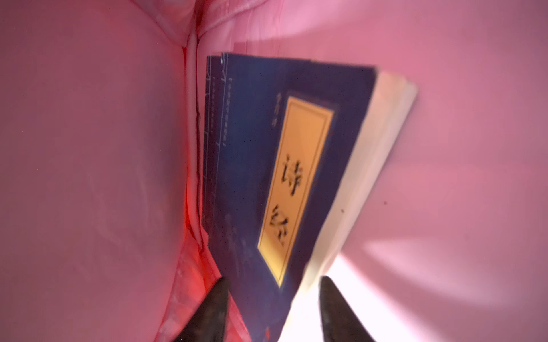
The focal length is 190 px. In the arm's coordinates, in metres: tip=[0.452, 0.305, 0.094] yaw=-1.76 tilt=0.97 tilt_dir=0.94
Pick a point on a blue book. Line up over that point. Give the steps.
Blue book: at (252, 133)
Spot straight below the gripper: (290, 276)
Offset right in the image ~ -0.032 m
Offset up in the image ~ 0.072 m
Image right, in the arm's axes = (cos(yaw), sin(yaw)) = (cos(-1.76), sin(-1.76)) = (-0.188, -0.982)
Image up, in the arm's axes = (-sin(yaw), cos(yaw)) = (0.982, -0.188)
Move = offset right * image right + offset up * image up = -0.032 * (-0.188, -0.982) + 0.072 * (0.982, -0.188) = (0.077, 0.018) m
Goal = tip + move = (0.452, 0.305) + (0.077, 0.018) = (0.529, 0.323) m
Length of the move = sqrt(0.077**2 + 0.018**2) = 0.079 m
Lined up to begin with (within 0.02 m)? 0.079 >= 0.02, so no
